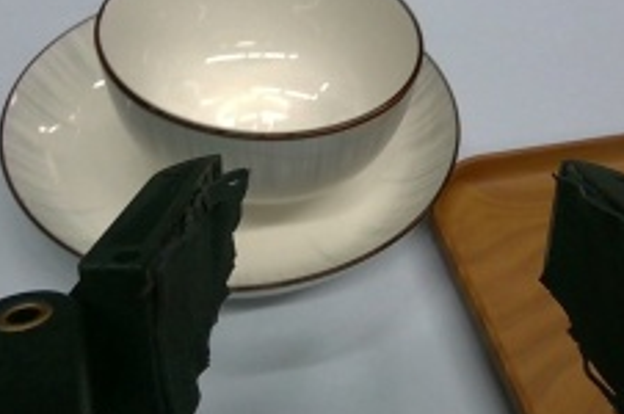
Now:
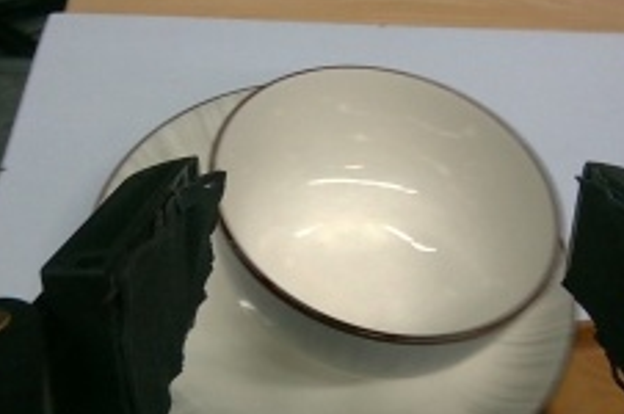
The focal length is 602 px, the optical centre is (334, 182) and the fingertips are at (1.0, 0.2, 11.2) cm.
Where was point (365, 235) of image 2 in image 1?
[260, 98]
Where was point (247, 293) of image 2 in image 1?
[148, 133]
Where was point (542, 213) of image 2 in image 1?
[409, 41]
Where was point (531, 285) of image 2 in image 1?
[399, 87]
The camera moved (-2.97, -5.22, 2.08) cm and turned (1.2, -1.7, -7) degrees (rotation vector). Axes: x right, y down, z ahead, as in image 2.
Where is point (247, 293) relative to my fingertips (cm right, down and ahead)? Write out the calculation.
Match in image 1: (148, 133)
Lens distortion: small
With the camera's turn undone = (148, 133) rotated by (-1.2, 1.7, 7) degrees = (174, 125)
Shift in y = 125 - 293 = -168 px
Pixels from centre = 125 - 182 = -57 px
Depth = (focal length * move down - pixels from centre * move ahead) / shift = (602 * (-5.22) - (-57) * 2.08) / (-168) = (-3142.44 - (-118.56)) / (-168) = -3023.88 / (-168) = 18.0 cm
Right of the camera = (x - centre x) * depth / focal length = (247 - 334) * 18.0 / 602 = -2.6 cm
Down from the camera = (y - centre y) * depth / focal length = (293 - 182) * 18.0 / 602 = 3.3 cm
From the fingertips = (right, down, depth) - fingertips = (-2.6, 3.3, 18.0) - (1.0, 0.2, 11.2) = (-3.6, 3.1, 6.8) cm
Between the fingers? no
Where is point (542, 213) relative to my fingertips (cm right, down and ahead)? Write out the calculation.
Match in image 1: (409, 41)
Lens distortion: small
With the camera's turn undone = (409, 41) rotated by (-1.2, 1.7, 7) degrees = (443, 65)
Shift in y = 65 - 213 = -148 px
Pixels from centre = 65 - 182 = -117 px
Depth = (focal length * move down - pixels from centre * move ahead) / shift = (602 * (-5.22) - (-117) * 2.08) / (-148) = (-3142.44 - (-243.36)) / (-148) = -2899.08 / (-148) = 19.6 cm
Right of the camera = (x - centre x) * depth / focal length = (542 - 334) * 19.6 / 602 = 6.8 cm
Down from the camera = (y - centre y) * depth / focal length = (213 - 182) * 19.6 / 602 = 1.0 cm
From the fingertips = (right, down, depth) - fingertips = (6.8, 1.0, 19.6) - (1.0, 0.2, 11.2) = (5.8, 0.8, 8.4) cm
Between the fingers? no
